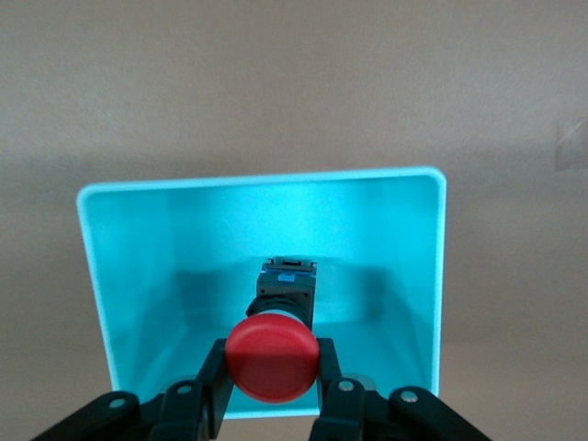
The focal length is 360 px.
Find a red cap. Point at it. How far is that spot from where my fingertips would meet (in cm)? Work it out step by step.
Where the fingertips would meet: pixel (274, 359), depth ≈ 16.4 cm
Red cap: pixel (270, 349), depth ≈ 14.1 cm
Forward = object depth − fingertip depth = 14.1 − 16.4 = -2.3 cm
Right of the fingertips ≈ 0.0 cm
Down from the fingertips ≈ -1.3 cm
Distance = √(forward² + right² + down²) = √((-2.3)² + 0.0² + (-1.3)²) = 2.6 cm
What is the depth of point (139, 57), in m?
0.19
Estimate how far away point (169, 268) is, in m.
0.21
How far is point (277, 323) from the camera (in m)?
0.14
